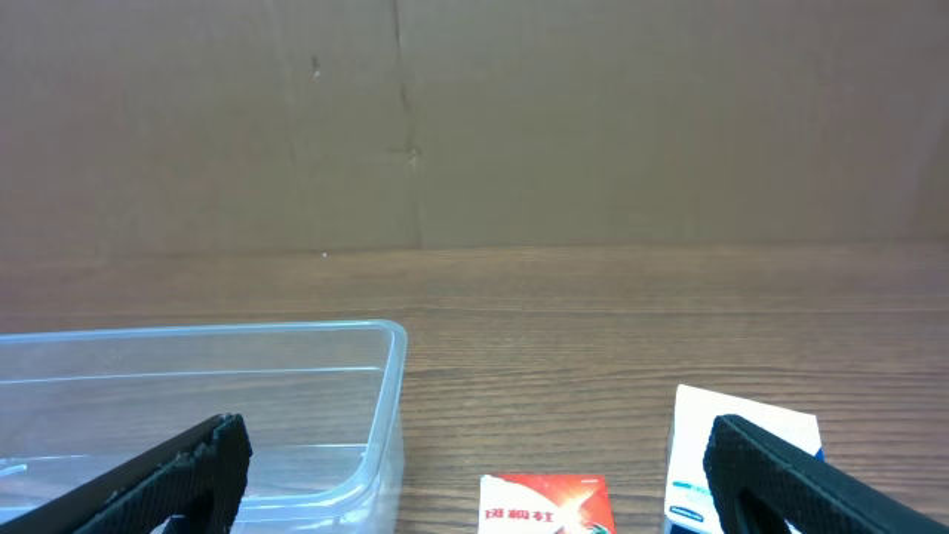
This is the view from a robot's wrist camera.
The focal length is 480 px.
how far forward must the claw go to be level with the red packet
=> 4.2 inches
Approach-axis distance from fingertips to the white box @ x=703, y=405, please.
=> 6.6 inches
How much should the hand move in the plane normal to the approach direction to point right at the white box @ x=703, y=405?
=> 5.8 inches to the right and 5.3 inches down
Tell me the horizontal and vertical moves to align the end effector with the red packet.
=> 1.3 inches to the right and 5.9 inches down
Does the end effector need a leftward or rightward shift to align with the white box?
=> right
